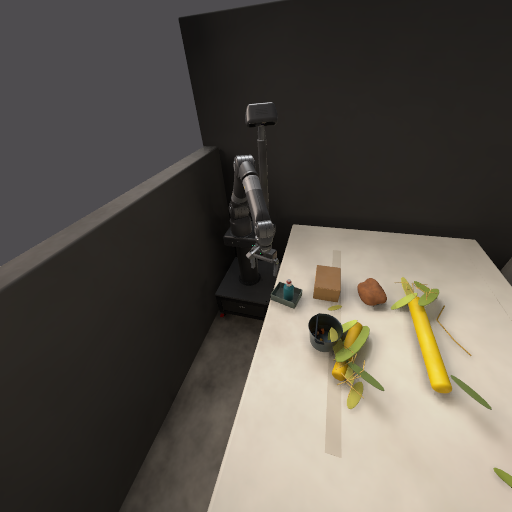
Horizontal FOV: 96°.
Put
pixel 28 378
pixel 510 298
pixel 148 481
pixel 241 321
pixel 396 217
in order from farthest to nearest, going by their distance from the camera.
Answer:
pixel 241 321 → pixel 396 217 → pixel 148 481 → pixel 510 298 → pixel 28 378

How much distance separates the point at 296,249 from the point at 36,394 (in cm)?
139.5

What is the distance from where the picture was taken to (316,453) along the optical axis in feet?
2.42

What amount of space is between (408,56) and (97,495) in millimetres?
2590

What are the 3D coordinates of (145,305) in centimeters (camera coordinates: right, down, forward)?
(-57.1, 25.6, 117.7)

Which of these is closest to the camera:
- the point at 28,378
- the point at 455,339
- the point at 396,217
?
the point at 28,378

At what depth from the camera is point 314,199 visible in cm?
178.3

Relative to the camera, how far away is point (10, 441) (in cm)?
68.6

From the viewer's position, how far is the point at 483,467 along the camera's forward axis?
688 mm

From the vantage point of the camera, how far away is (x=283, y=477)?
0.70 metres

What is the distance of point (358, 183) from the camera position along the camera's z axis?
162.1cm

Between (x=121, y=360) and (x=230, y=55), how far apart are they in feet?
5.86

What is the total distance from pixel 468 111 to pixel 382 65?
53.2 cm

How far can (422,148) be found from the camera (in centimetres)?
139.4

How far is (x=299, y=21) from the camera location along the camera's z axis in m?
1.20

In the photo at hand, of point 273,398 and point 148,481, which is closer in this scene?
point 273,398

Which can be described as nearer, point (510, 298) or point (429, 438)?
point (429, 438)

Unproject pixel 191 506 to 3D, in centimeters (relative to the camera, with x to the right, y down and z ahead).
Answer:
(-33.2, 129.0, 117.3)

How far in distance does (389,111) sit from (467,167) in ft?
1.97

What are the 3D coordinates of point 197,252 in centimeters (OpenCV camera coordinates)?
(-41.7, -2.5, 162.3)

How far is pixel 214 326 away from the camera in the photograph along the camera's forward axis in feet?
6.59

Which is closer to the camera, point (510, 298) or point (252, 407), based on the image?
point (252, 407)

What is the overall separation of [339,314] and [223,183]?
1361 millimetres
